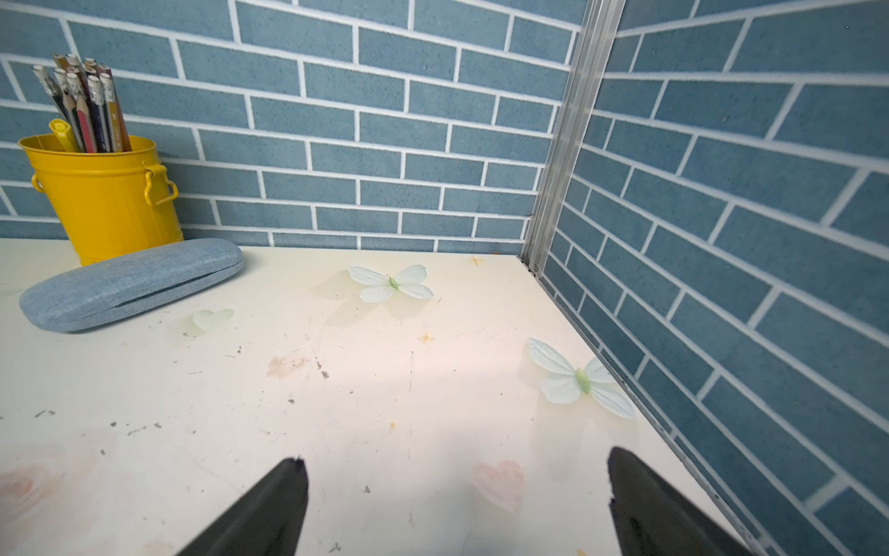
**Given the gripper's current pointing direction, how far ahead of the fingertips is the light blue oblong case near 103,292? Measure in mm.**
175

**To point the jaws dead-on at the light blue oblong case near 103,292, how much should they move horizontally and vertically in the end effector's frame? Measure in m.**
0.302 left and 0.036 down

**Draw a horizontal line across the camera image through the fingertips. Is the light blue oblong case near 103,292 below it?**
no

